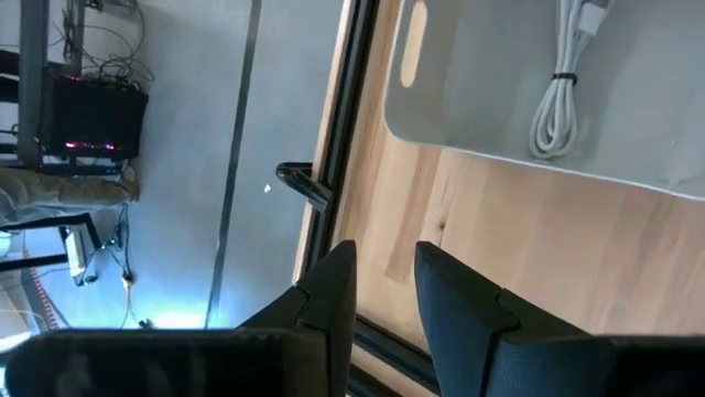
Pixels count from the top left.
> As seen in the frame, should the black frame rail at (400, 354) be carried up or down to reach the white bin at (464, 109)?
Up.
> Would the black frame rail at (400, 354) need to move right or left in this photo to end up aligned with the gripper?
Left.
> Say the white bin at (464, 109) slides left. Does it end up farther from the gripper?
Nope.
